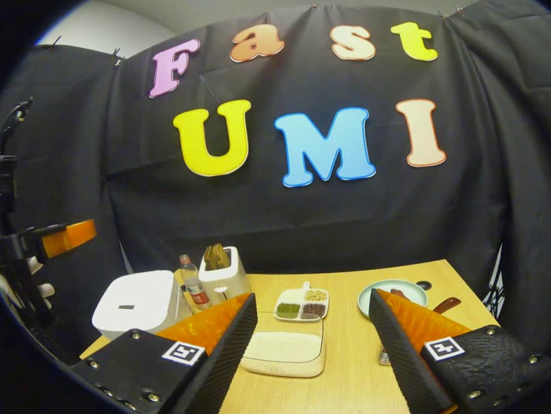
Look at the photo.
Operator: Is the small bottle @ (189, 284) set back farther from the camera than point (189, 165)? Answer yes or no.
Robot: no
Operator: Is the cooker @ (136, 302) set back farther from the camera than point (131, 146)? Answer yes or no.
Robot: no
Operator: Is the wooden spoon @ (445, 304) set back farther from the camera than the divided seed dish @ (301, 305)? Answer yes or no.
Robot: no
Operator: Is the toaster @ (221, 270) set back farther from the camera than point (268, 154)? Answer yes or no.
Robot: no
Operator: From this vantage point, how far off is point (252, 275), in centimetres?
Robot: 83.3 centimetres
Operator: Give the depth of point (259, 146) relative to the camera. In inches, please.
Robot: 31.4 inches
